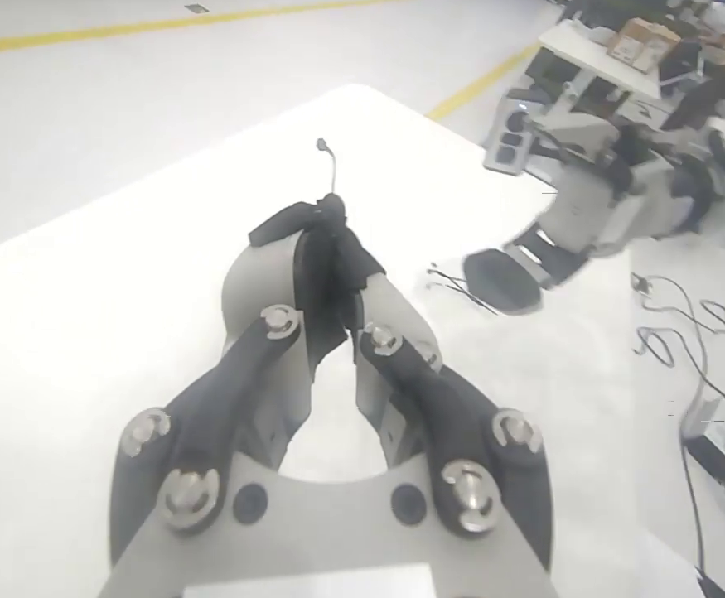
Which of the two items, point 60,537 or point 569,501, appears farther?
point 569,501

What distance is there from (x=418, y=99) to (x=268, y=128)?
6.863ft

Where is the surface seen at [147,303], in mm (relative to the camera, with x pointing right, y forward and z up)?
(-202, 335, -1)

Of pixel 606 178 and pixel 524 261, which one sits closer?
pixel 606 178

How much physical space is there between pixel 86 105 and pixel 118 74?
28.5cm

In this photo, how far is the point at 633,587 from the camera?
348 mm

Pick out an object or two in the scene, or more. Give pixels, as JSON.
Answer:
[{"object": "zip tie", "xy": [331, 163]}]

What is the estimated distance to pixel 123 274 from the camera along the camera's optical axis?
34.2 cm

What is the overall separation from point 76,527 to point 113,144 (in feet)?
4.757

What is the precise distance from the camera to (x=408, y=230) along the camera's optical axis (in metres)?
0.501

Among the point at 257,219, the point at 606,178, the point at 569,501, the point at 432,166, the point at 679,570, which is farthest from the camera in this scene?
the point at 679,570

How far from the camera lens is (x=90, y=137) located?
4.035ft

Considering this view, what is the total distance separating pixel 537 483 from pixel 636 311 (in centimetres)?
195.5

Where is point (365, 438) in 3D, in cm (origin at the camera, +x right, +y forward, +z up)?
(0.0, 33.6, -11.2)

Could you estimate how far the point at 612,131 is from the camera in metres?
0.204

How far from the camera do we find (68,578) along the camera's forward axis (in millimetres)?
234

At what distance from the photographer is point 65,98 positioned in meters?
1.297

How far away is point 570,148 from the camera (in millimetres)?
211
